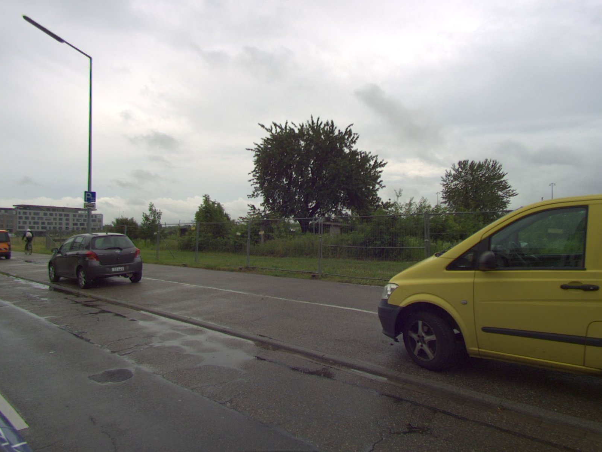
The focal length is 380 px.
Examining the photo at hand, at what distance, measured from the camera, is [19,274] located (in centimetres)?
1431

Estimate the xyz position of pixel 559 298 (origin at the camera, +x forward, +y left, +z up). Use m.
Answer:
(3.47, -2.32, -0.63)

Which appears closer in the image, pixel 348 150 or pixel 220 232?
pixel 220 232

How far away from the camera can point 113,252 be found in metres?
10.4

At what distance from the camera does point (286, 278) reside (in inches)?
493

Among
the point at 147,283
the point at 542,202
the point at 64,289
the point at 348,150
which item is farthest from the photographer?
the point at 348,150

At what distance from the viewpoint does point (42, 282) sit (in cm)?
1197

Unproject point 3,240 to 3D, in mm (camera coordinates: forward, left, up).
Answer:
(22435, 18303, -881)

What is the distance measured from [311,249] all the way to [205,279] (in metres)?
10.5

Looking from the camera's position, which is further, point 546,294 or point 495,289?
point 495,289

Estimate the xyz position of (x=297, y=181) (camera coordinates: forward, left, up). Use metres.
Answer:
(31.09, 0.32, 3.56)

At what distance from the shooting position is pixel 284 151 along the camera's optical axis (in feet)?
105

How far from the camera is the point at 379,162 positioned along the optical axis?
32.4m

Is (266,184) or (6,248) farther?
(266,184)

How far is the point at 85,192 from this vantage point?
14708 millimetres

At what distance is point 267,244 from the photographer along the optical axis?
23.9 m

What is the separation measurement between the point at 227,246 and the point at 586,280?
2473cm

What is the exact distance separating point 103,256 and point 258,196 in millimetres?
23306

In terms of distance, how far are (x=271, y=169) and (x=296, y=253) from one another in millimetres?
11786

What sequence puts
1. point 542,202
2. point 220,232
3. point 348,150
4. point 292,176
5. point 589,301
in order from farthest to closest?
point 292,176 → point 348,150 → point 220,232 → point 542,202 → point 589,301

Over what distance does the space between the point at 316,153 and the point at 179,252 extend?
1372cm

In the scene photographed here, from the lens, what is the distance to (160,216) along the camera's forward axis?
42.2 metres

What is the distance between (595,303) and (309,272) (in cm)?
1053
